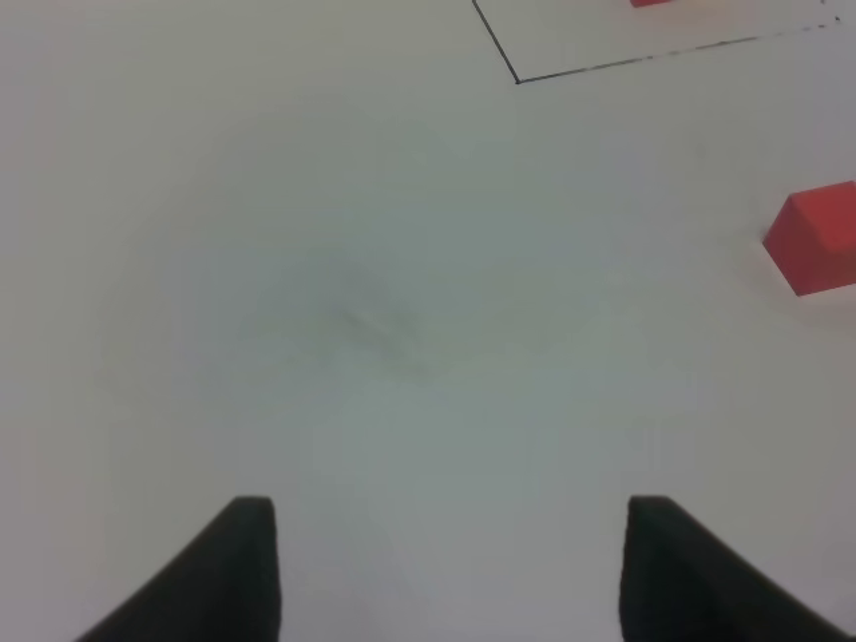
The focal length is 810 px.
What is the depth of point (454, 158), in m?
0.49
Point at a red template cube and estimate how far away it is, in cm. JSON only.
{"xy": [809, 241], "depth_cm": 41.9}
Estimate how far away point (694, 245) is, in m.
0.46
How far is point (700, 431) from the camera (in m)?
0.39
